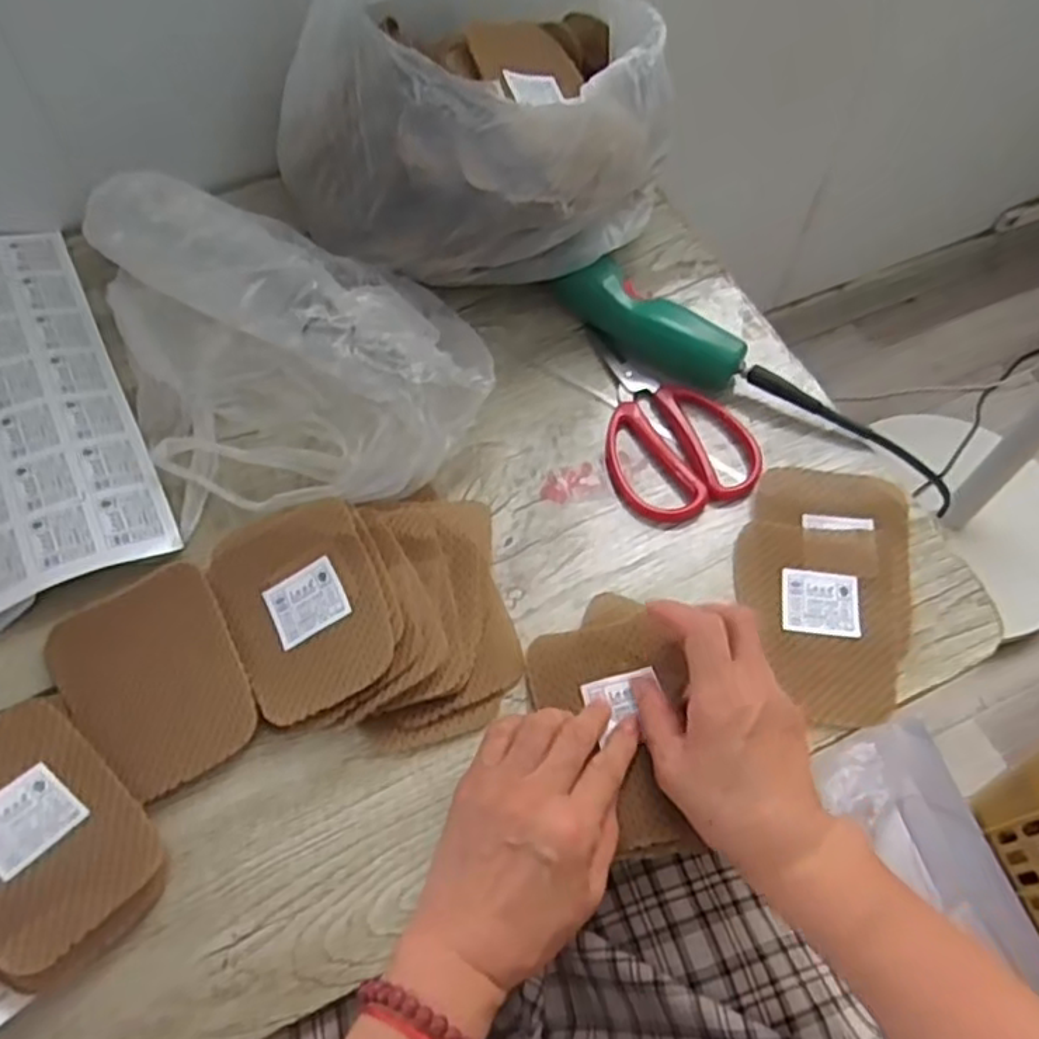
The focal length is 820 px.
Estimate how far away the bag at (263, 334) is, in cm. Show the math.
Edge pixels: (128, 360), (494, 362)
True size ≈ 24.4 cm
Size in pixels = √((494 - 128)² + (362 - 360)²) = 366 px
Depth = focal length × true size / size in pixels = 820 × 24.4 / 366 = 54.7 cm
